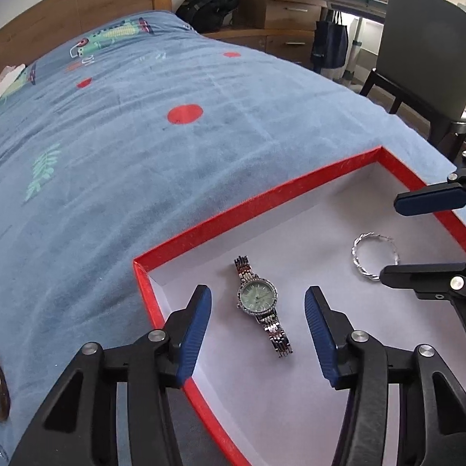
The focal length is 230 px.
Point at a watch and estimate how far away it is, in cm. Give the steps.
Position in the image: (257, 295)
Opposite edges: (251, 315), (277, 295)
Span in pixels = √((277 − 251)² + (315 − 295)²) = 33 px
True span ≈ 1.9 cm
Depth = focal length × true span / span in pixels = 230 × 1.9 / 33 = 13.2 cm
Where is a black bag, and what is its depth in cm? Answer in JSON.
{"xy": [329, 49], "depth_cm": 106.0}
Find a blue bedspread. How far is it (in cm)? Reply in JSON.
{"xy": [135, 132], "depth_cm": 22.5}
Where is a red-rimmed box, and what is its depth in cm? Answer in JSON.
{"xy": [221, 226], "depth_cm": 13.5}
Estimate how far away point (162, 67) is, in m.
0.352
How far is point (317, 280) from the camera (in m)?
0.146
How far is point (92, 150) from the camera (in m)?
0.209
